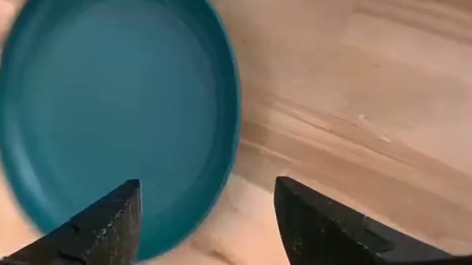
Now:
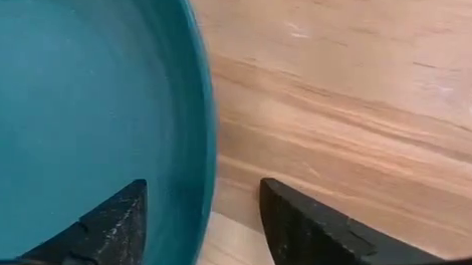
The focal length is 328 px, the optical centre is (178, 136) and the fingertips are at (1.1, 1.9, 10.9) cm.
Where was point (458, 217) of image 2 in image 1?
[347, 172]
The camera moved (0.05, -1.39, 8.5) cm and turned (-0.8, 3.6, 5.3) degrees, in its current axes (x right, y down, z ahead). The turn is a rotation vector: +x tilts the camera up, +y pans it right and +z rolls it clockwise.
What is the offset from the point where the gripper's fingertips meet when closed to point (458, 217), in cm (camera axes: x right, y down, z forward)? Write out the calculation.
Same point in image 1: (347, 172)
Lens distortion: small
Corrected for the turn = (347, 172) rotated by (0.8, -3.6, -5.3) degrees = (324, 152)
Shift in x = 324 - 458 = -134 px
Pixels from centre = 324 - 178 = 146 px
Depth = (focal length * move right - pixels from centre * move ahead) / shift = (328 * 0.05 - 146 * 8.5) / (-134) = (16.4 - 1241) / (-134) = -1224.6 / (-134) = 9.1 cm
Right of the camera = (x - centre x) * depth / focal length = (458 - 178) * 9.1 / 328 = 7.8 cm
Down from the camera = (y - centre y) * depth / focal length = (217 - 136) * 9.1 / 328 = 2.2 cm
Offset = (right, down, depth) - fingertips = (7.8, 2.2, 9.1) - (1.1, 1.9, 10.9) = (6.7, 0.3, -1.8) cm
If I closed now, would that point be between the fingertips? no
